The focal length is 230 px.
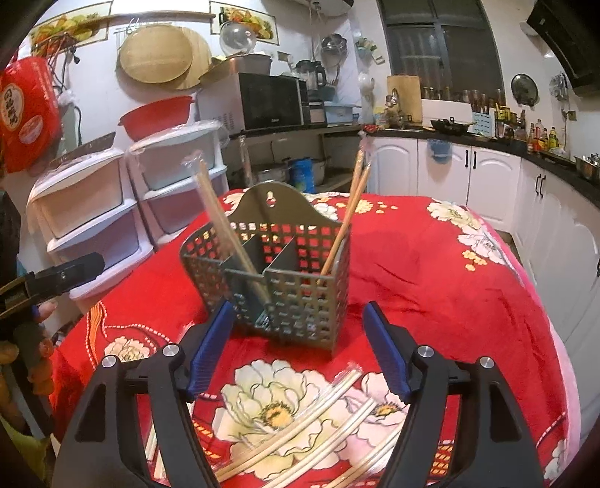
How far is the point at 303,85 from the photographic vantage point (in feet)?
3.233

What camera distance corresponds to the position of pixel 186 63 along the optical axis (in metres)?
0.742

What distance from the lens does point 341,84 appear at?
1.655 meters

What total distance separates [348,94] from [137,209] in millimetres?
1895

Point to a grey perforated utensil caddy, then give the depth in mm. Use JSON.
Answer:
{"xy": [300, 296], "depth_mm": 199}

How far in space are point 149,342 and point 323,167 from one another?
1.273 metres

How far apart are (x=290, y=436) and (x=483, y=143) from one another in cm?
178.4

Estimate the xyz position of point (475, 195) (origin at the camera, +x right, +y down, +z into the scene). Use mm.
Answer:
(1280, -370, 1269)

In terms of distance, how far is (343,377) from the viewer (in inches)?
7.83

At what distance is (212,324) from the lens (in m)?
0.092

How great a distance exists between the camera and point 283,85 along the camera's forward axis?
0.883 m

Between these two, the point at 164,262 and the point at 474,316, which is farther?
the point at 164,262

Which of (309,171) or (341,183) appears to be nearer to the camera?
(309,171)

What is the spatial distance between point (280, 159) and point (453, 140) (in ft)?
4.033

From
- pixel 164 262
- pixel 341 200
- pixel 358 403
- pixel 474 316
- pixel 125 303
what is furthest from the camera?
pixel 341 200

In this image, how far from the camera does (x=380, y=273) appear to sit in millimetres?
319

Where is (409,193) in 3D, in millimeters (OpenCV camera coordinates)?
(862, -411, 1605)

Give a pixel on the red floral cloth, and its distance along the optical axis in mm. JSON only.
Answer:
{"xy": [431, 282], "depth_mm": 284}

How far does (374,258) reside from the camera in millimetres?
355
